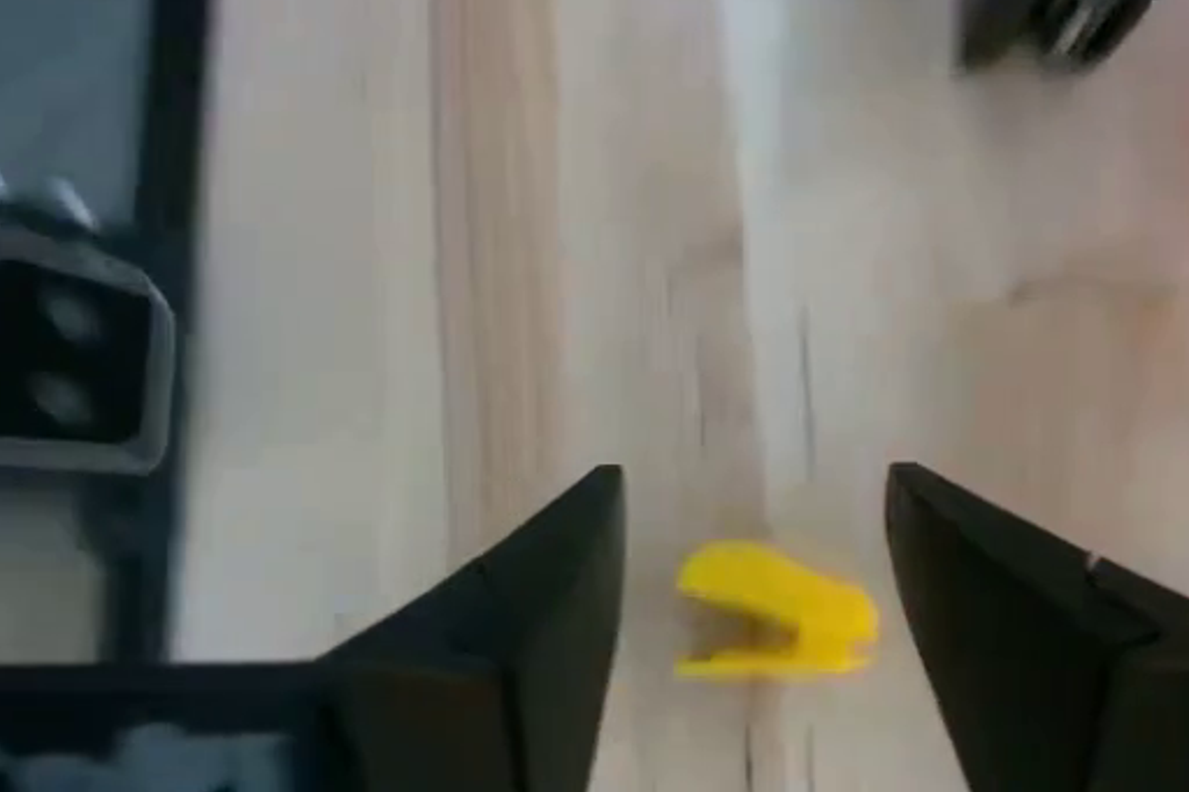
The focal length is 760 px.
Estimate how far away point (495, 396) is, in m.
0.172
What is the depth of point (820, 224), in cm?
16.9
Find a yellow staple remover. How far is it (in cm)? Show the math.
Position in the image: (774, 609)
Opposite edges: (777, 549), (777, 677)
Size in pixels = 677 - 549 = 128 px
Real size ≈ 2.4 cm
Depth = focal length × real size / size in pixels = 760 × 2.4 / 128 = 14.2 cm
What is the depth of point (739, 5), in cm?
18.1
